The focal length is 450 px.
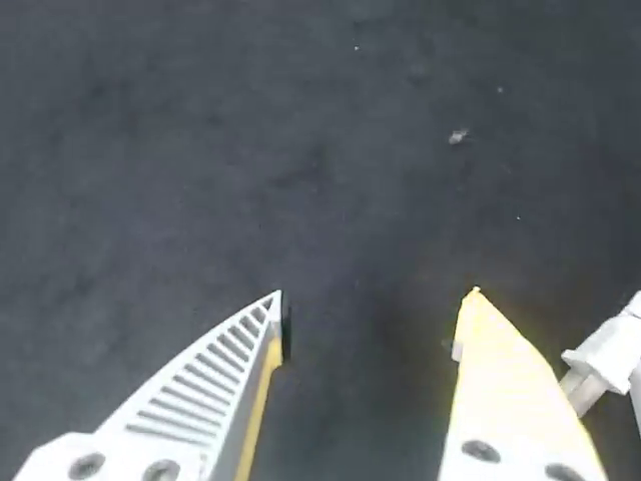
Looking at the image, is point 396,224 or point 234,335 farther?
point 396,224

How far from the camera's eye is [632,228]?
167 mm

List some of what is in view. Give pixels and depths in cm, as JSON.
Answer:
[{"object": "white plug", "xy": [605, 356], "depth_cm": 14.5}]

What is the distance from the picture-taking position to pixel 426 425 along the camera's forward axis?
0.543 feet

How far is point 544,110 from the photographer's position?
17.4 cm

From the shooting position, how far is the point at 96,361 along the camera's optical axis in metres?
0.177

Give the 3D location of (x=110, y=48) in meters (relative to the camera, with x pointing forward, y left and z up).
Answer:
(0.189, 0.082, 0.077)

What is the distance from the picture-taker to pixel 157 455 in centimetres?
7.2

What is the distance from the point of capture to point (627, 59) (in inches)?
6.85

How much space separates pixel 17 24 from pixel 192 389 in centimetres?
18.6

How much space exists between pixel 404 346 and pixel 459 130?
84 millimetres

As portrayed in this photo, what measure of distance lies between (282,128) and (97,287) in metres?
0.096

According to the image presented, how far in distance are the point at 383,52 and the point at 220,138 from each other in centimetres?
7.3

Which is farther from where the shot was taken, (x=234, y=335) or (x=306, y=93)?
(x=306, y=93)

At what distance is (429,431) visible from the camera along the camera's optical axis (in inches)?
6.51

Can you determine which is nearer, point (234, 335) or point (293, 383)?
point (234, 335)

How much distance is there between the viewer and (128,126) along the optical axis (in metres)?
0.185

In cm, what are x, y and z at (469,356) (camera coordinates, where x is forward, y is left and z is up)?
(9.9, -3.5, -2.6)
